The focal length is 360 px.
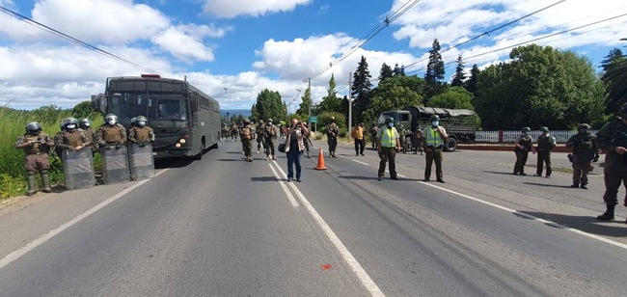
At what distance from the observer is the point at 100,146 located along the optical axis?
30.7 feet

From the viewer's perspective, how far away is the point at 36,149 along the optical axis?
829 centimetres

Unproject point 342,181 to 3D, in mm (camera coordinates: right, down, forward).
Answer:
(819, 926, 9914)

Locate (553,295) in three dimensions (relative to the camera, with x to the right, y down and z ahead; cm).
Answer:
(226, 139, 336)

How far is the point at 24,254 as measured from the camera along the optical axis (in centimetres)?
445

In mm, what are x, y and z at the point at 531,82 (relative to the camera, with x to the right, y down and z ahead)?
(22398, -6804, 36688)

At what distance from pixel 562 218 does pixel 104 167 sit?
1037cm

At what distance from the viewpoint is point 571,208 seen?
7000mm

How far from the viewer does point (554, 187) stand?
9602mm

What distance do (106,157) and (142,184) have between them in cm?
120

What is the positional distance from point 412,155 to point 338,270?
1682cm

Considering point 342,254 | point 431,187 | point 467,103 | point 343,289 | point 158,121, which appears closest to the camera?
point 343,289

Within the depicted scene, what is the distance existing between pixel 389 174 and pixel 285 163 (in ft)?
15.3

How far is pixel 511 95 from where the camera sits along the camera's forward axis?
3850 centimetres

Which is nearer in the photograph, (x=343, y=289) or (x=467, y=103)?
(x=343, y=289)

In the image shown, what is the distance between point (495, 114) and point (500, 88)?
9.66 ft

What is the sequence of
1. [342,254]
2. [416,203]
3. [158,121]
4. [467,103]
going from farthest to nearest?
[467,103], [158,121], [416,203], [342,254]

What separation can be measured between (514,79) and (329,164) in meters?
32.1

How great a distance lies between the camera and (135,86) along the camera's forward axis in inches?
481

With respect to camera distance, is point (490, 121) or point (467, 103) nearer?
point (490, 121)

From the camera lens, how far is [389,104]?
51406mm

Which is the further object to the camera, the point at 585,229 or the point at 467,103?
the point at 467,103

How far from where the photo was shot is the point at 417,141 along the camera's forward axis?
69.2ft
